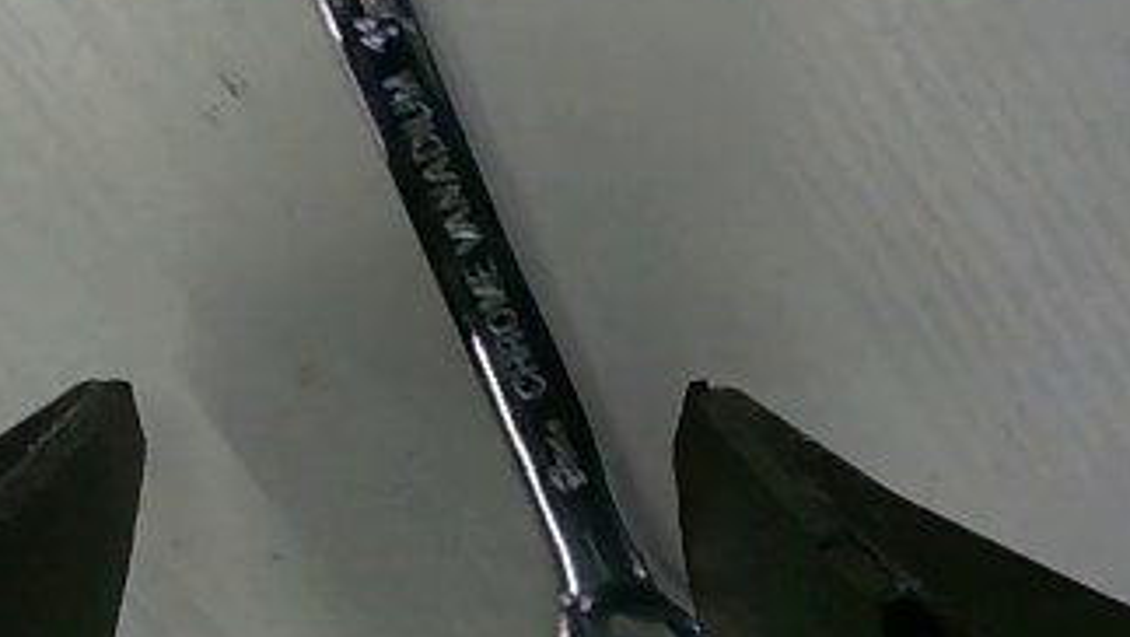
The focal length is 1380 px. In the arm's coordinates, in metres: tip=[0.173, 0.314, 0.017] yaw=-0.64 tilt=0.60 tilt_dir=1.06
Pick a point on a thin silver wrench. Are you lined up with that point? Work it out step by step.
Thin silver wrench: pixel (414, 141)
Spot straight below the gripper: (413, 368)
Gap right in the image ≈ 0.000 m
Gap up in the image ≈ 0.028 m
Image right, in the arm's axes = (cos(yaw), sin(yaw)) = (cos(-0.64), sin(-0.64)) = (0.802, -0.597)
Image up, in the arm's axes = (-sin(yaw), cos(yaw)) = (0.597, 0.802)
Move = gap right * image right + gap up * image up = 0.000 * (0.802, -0.597) + 0.028 * (0.597, 0.802) = (0.017, 0.022) m
New position = tip + move = (0.173, 0.314) + (0.017, 0.022) = (0.190, 0.336) m
Length of the move = sqrt(0.017^2 + 0.022^2) = 0.028 m
Lined up (within 0.02 m)? 0.028 >= 0.02, so no
